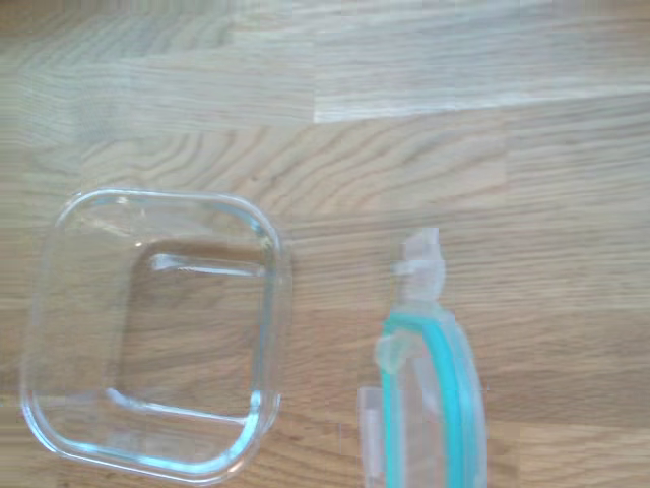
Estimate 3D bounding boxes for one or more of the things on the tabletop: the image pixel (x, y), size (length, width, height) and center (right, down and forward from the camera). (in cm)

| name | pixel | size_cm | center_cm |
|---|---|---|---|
| clear glass container | [158, 324] | [15.6, 14.3, 3.0] | [-10.0, 4.0, 32.8] |

